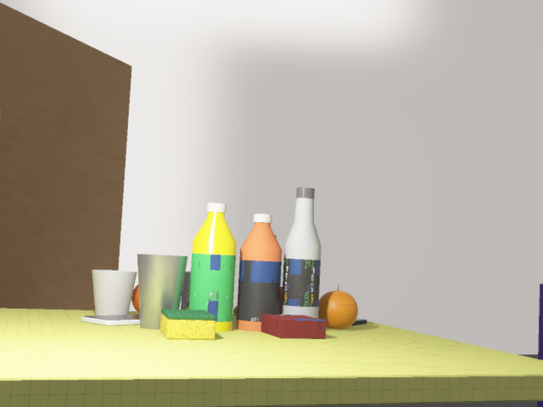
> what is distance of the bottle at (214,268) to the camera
1085 millimeters
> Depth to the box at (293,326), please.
1041 millimeters
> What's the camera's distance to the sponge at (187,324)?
968 millimeters
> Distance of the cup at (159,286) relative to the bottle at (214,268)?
85 millimeters
